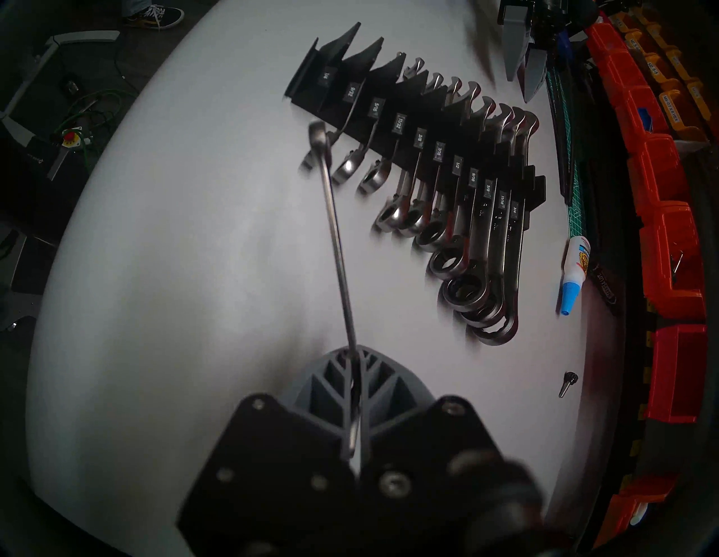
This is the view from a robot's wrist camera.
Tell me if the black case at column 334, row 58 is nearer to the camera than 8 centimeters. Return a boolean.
false

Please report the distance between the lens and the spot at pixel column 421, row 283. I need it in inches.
~7.8 inches

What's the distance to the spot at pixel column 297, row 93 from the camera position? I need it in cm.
~16.2 centimeters

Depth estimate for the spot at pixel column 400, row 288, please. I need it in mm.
~189 millimeters

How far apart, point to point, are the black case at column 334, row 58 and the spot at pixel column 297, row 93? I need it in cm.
~3.1 centimeters

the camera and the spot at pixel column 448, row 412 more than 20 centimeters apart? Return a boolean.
false

